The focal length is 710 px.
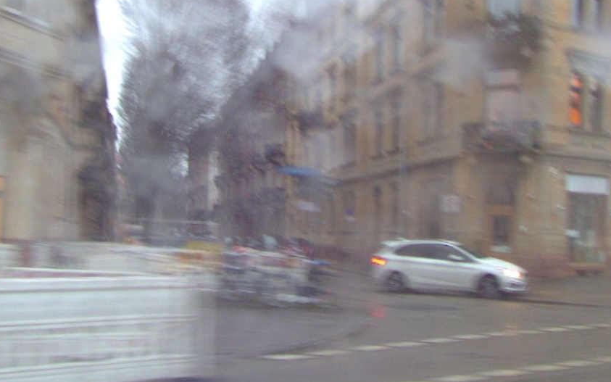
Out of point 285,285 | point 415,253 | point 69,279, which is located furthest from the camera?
point 415,253

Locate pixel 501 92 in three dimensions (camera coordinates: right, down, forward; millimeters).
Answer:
(8555, -4154, 32946)

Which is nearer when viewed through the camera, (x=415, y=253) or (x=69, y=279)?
(x=69, y=279)

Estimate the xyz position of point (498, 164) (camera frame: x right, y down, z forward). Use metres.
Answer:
(6.98, -0.92, 27.20)

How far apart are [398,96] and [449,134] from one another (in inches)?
242

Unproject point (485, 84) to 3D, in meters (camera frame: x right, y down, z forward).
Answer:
(6.61, -3.80, 27.69)

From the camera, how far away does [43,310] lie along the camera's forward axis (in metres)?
6.27

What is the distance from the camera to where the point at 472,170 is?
27.5 meters

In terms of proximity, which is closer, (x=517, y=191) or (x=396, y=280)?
(x=396, y=280)

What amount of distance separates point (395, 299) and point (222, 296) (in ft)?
21.9

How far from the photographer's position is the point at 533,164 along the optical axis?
87.8 feet

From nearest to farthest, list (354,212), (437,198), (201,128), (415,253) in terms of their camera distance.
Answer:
(201,128), (415,253), (437,198), (354,212)

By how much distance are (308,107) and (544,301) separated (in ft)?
93.9

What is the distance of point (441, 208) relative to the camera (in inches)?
1023

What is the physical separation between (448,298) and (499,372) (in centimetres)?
1278

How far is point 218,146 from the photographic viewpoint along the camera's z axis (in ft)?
55.7

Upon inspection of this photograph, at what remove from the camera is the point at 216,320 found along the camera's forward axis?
16.6 meters

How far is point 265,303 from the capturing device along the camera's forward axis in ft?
48.5

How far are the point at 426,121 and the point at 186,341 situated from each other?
24.3m

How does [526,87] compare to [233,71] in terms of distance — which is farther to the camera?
[526,87]

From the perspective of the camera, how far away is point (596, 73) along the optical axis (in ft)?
94.7

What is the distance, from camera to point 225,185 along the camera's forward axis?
16.0m

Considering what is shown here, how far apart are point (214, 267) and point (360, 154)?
22541mm
